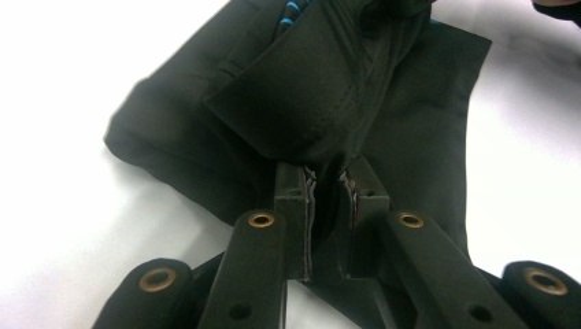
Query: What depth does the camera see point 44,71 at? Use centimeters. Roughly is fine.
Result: 15 cm.
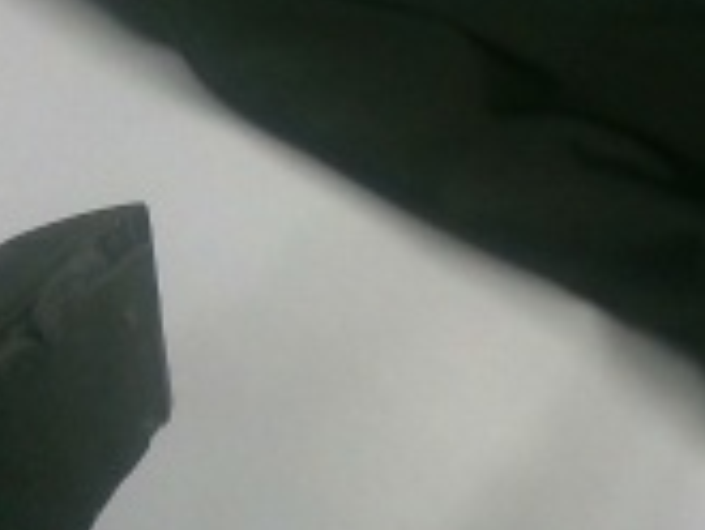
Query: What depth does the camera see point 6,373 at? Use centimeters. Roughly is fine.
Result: 7 cm.
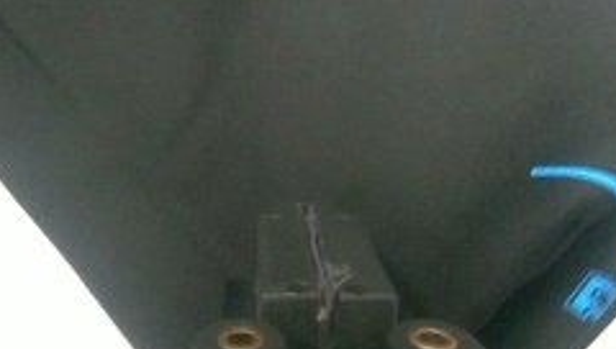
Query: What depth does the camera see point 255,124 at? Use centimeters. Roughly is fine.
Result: 15 cm.
